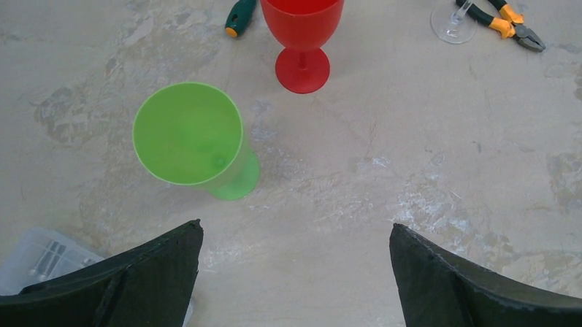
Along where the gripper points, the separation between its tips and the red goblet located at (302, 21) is 19.8 centimeters.
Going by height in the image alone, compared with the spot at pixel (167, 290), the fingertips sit higher.
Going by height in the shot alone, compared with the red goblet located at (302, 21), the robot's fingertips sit lower.
